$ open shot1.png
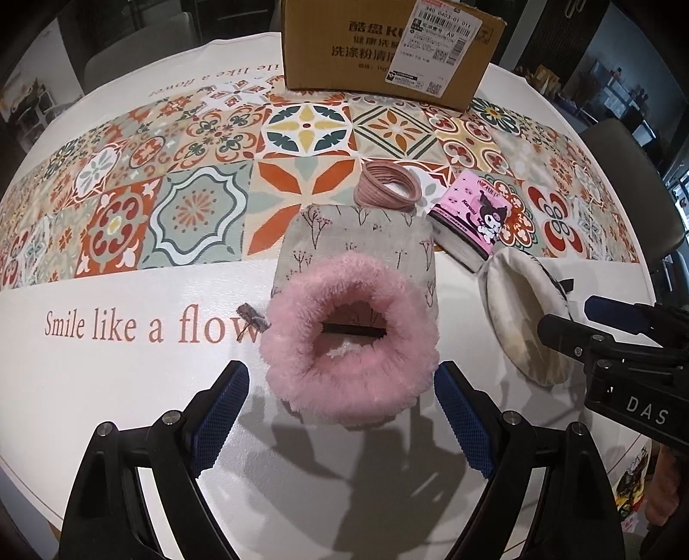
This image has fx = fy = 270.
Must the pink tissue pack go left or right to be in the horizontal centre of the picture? Left.
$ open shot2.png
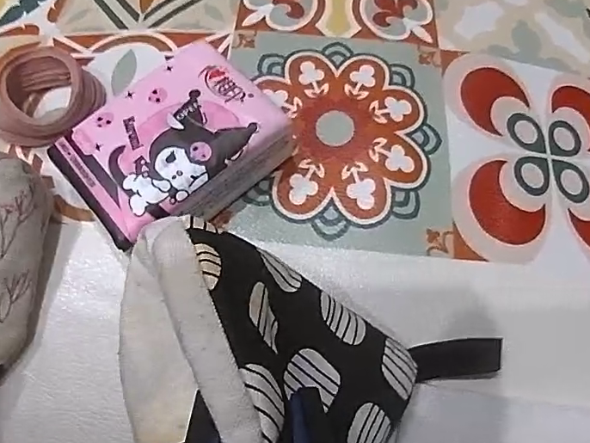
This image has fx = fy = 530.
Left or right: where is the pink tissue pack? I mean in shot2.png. Left.
